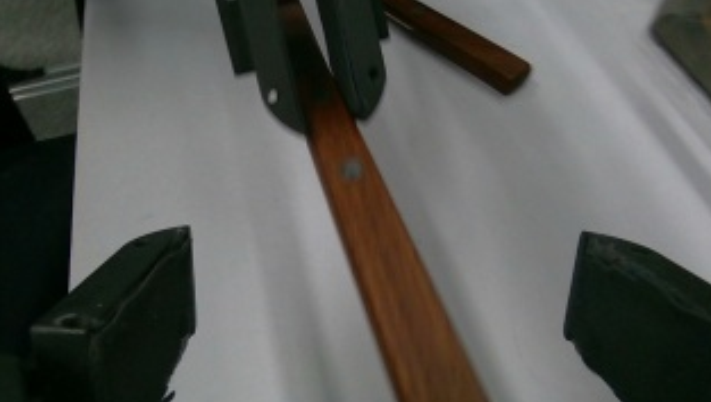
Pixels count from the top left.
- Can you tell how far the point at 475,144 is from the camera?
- Roughly 7.9 inches.
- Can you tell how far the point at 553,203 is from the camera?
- Roughly 7.2 inches.
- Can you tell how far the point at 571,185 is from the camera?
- Roughly 7.4 inches.
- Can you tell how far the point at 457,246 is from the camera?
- Roughly 6.9 inches.
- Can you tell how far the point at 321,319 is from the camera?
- Roughly 6.4 inches.
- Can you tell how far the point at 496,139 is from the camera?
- Roughly 7.9 inches.
